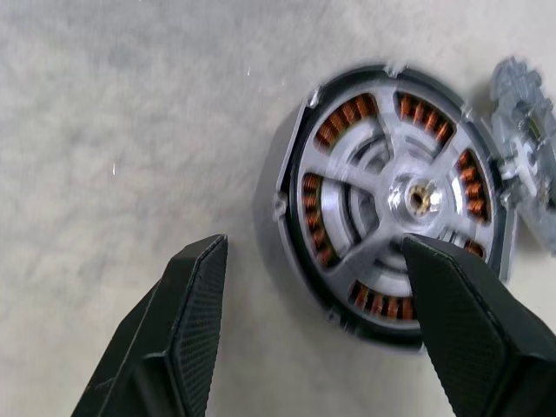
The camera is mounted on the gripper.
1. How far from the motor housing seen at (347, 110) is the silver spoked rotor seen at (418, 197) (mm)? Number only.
34
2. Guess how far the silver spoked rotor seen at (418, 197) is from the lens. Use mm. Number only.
105
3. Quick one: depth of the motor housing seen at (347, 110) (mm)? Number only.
104
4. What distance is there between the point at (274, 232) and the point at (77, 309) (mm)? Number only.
59
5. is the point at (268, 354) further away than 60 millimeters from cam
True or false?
True.
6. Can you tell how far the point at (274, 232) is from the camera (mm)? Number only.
110
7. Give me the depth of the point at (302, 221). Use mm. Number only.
95
